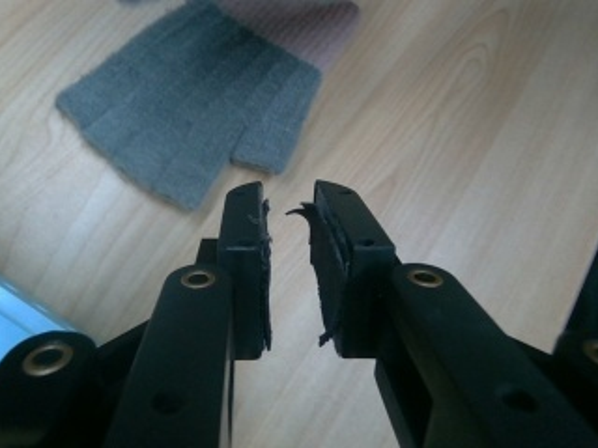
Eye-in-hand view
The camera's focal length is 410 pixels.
What depth would a depth sensor at the camera report for pixel x=64, y=301 (cm)? Tell me briefly. Answer: Along the camera's viewing axis, pixel x=64, y=301 is 17.4 cm out.
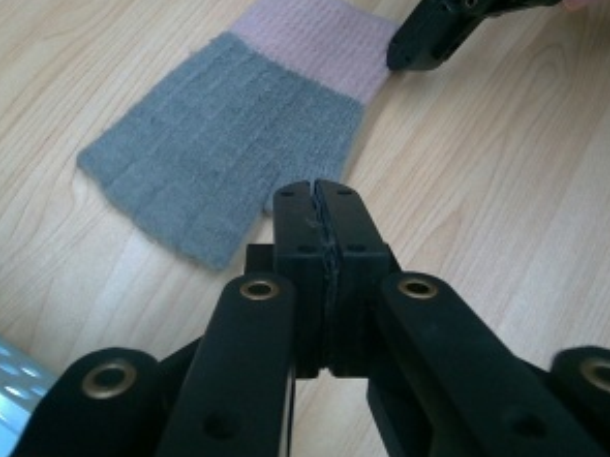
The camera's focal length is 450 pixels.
What depth would a depth sensor at the camera report for pixel x=32, y=348 (cm)? Tell me briefly. Answer: Along the camera's viewing axis, pixel x=32, y=348 is 18.4 cm out.
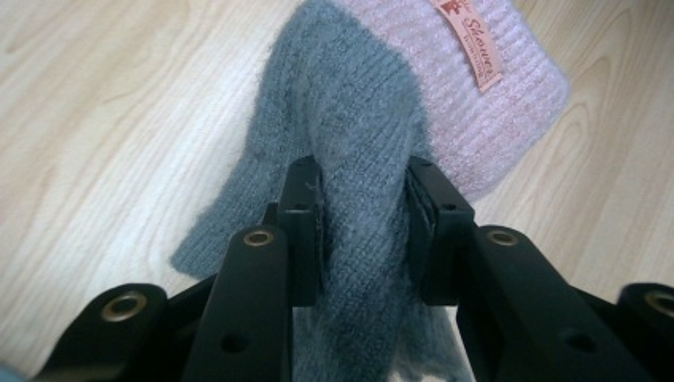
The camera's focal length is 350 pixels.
What depth would a depth sensor at the camera report for pixel x=197, y=75 (cm)? Tell me briefly. Answer: Along the camera's viewing axis, pixel x=197, y=75 is 19.7 cm out.
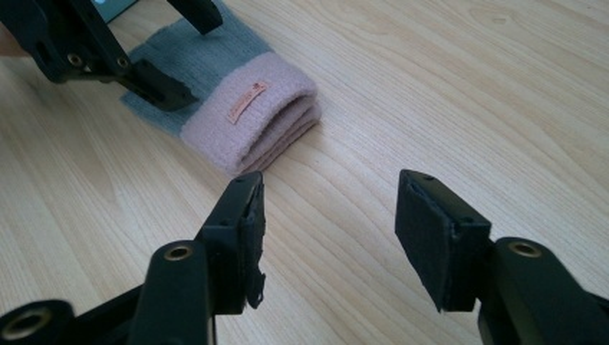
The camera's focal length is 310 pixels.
What depth would a depth sensor at the camera report for the folded pink cuff at x=252, y=118 (cm)? Tell me briefly. Answer: Along the camera's viewing axis, the folded pink cuff at x=252, y=118 is 18.0 cm out.
